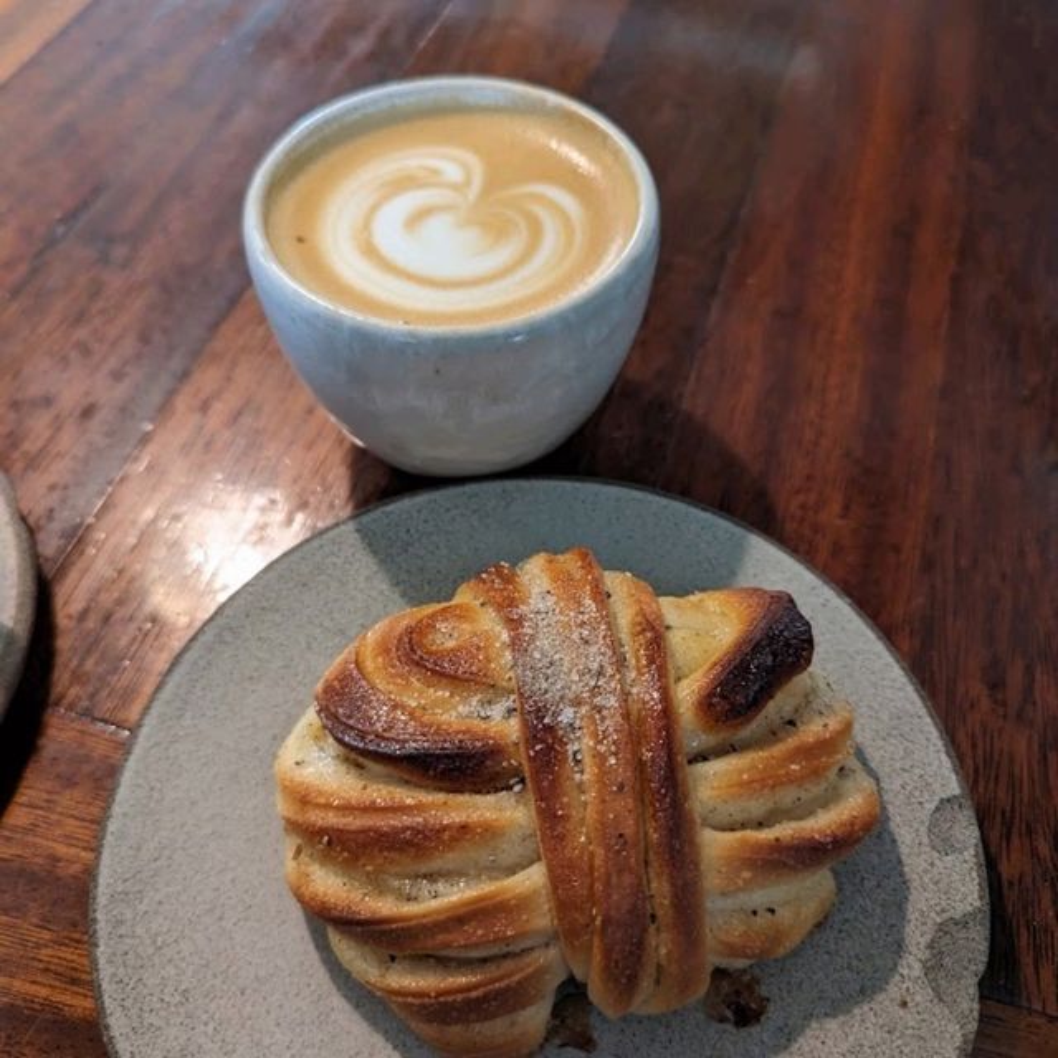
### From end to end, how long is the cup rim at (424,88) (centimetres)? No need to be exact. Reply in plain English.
Probably 9 cm.

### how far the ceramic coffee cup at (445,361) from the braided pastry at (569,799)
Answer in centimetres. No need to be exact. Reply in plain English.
Straight line: 10 cm.

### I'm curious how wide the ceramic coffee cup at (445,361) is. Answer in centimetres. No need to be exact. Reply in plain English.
Approximately 9 cm.

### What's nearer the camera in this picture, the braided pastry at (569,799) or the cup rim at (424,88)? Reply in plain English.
That's the braided pastry.

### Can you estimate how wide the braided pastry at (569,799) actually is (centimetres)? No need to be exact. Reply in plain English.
Roughly 11 cm.

